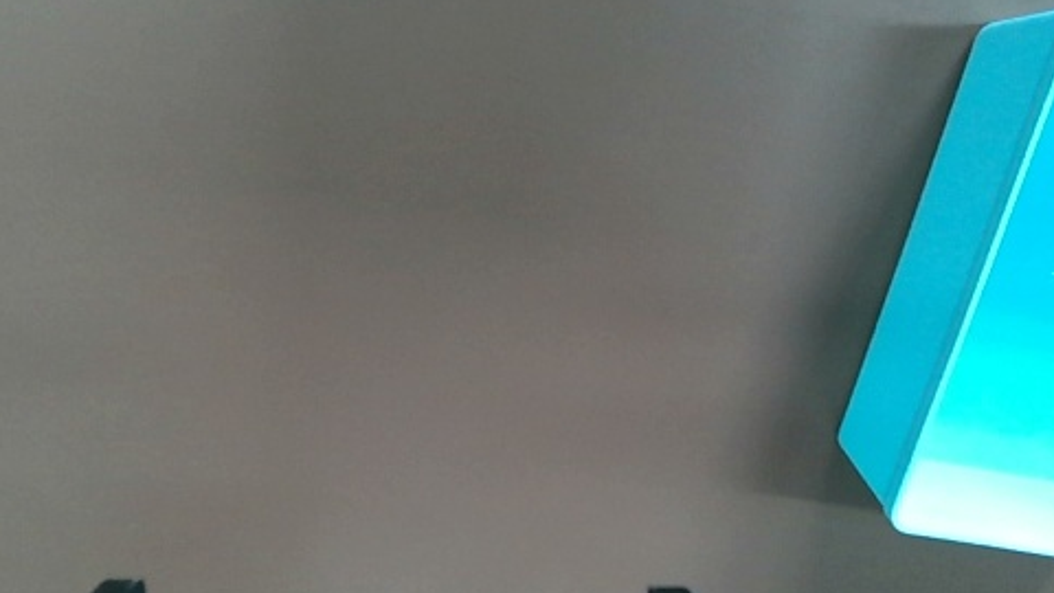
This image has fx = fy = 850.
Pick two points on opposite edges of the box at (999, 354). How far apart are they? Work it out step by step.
Actual size ≈ 32.2 cm
Edges: (999, 23), (999, 545)
Apparent size = 545 − 23 = 522 px
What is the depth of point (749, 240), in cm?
57.1
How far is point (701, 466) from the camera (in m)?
0.618
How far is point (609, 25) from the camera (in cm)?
52.9
